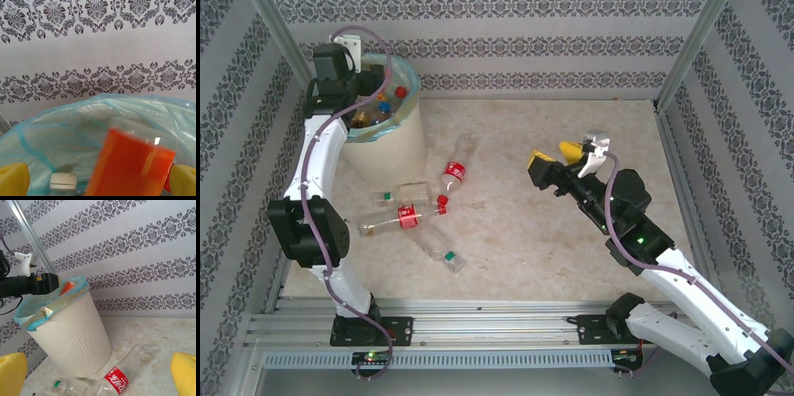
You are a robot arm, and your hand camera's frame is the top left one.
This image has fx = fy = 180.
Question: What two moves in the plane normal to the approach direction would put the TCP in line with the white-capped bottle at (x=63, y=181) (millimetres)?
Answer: 41 mm left and 91 mm down.

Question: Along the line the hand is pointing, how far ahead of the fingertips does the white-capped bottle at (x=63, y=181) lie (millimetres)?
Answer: 74 mm.

